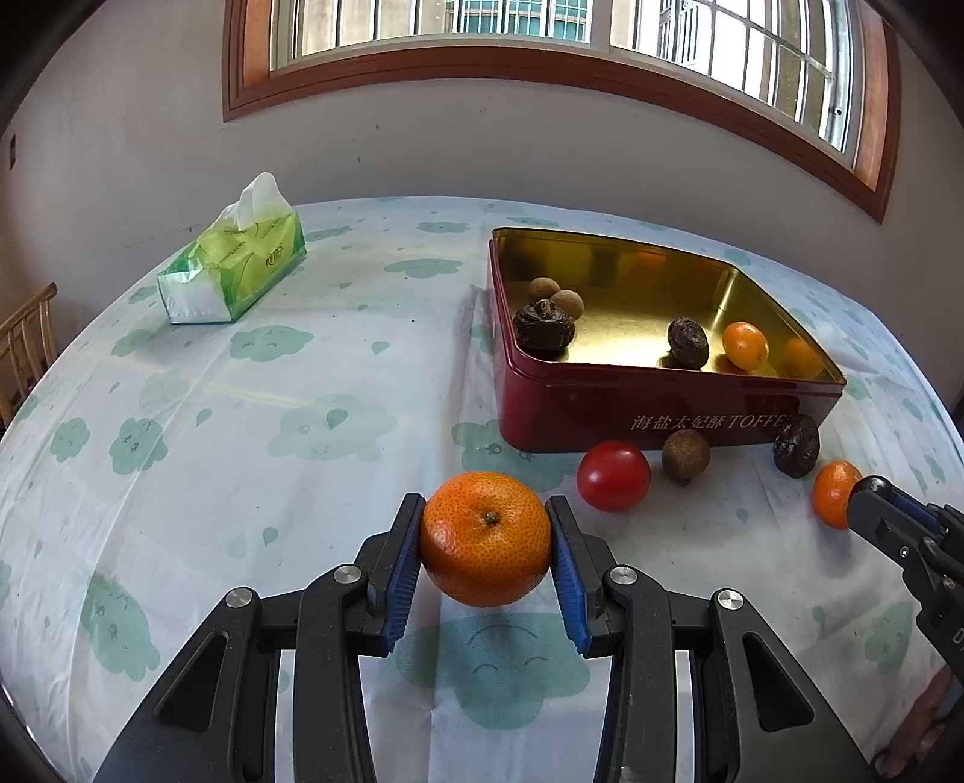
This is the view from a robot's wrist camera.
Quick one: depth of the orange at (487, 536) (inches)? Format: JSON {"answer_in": 3.7}
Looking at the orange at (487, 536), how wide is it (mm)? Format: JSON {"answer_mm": 37}
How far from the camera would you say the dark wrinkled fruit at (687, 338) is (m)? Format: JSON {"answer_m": 0.221}
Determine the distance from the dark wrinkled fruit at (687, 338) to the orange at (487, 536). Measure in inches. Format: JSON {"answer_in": 8.0}
